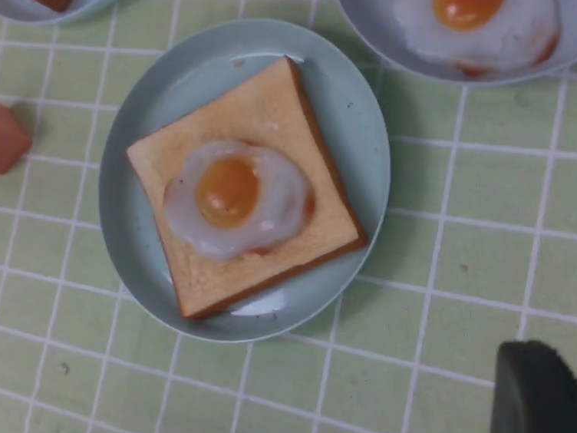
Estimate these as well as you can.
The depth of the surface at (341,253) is 14.9 inches.
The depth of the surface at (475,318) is 14.0 inches.
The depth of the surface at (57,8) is 18.8 inches.
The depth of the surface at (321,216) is 14.8 inches.
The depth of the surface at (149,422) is 16.7 inches.
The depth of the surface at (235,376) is 16.0 inches.
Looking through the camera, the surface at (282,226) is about 14.9 inches away.
